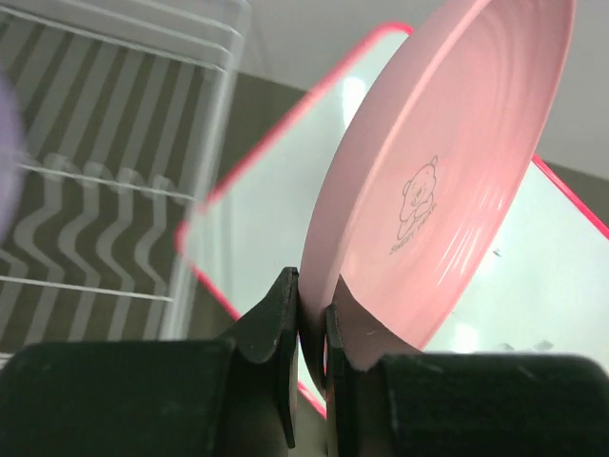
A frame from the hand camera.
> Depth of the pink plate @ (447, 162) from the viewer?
~19.2 centimetres.
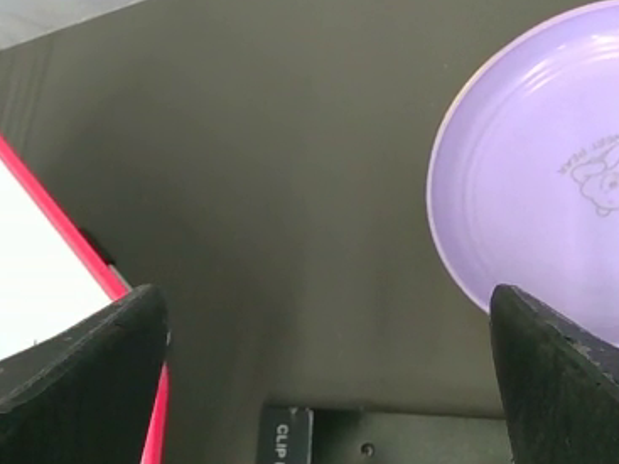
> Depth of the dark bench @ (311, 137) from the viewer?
~48.2 centimetres.
